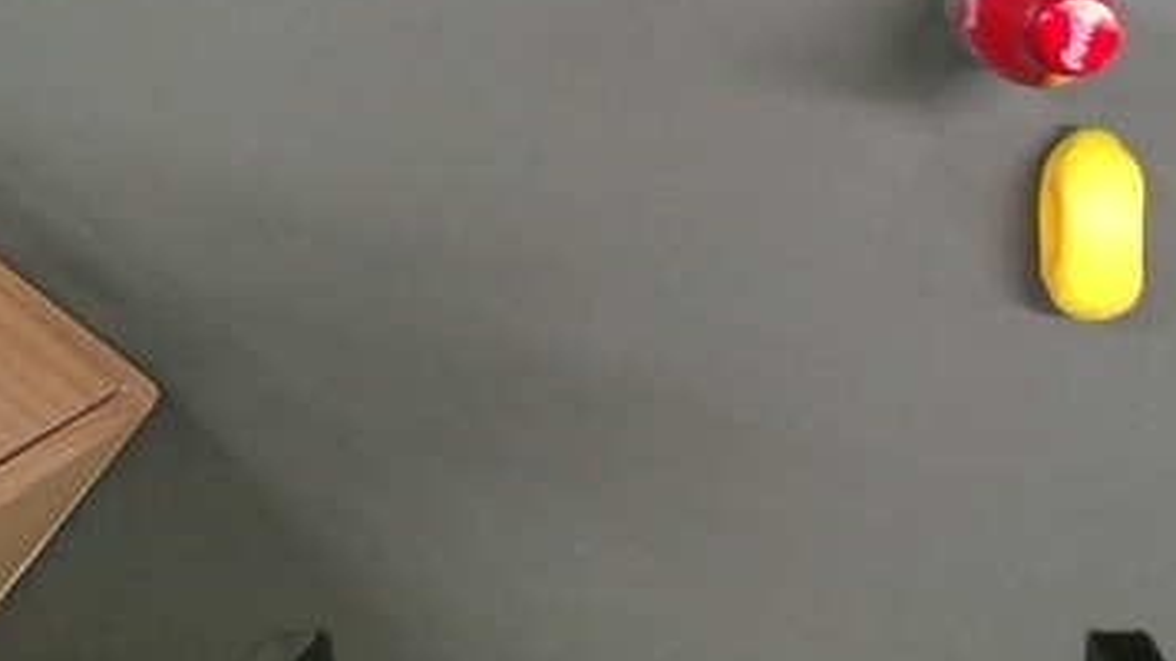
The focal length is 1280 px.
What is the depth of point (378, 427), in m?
0.62
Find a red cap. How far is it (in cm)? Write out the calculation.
Location: (1071, 28)
Edges: (1032, 36), (1121, 36)
Apparent size = 1121 − 1032 = 89 px
True size ≈ 2.8 cm
Depth = focal length × true size / apparent size = 1280 × 2.8 / 89 = 40.3 cm
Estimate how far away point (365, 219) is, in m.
0.59
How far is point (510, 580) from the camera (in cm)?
63.3
